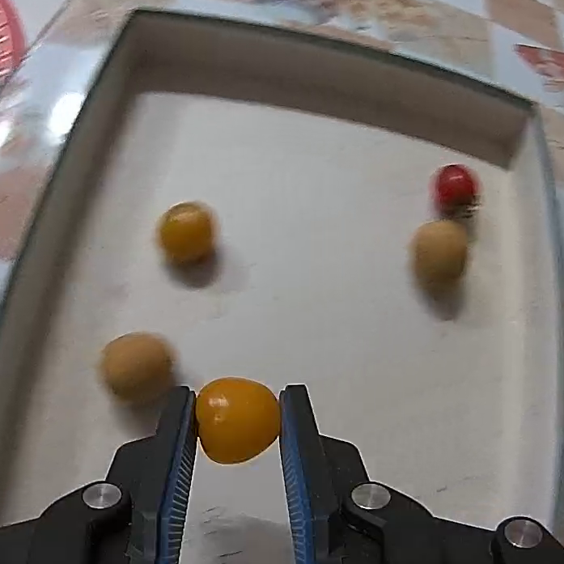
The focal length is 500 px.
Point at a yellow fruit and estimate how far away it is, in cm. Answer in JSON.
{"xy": [187, 231], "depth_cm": 18.7}
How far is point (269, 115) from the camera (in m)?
0.23
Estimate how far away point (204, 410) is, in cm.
11.3
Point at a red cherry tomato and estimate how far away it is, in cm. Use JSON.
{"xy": [454, 187], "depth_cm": 20.4}
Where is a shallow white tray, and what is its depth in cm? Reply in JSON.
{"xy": [315, 60], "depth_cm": 22.6}
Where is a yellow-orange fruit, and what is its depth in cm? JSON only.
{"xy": [238, 420], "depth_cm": 11.0}
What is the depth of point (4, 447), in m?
0.17
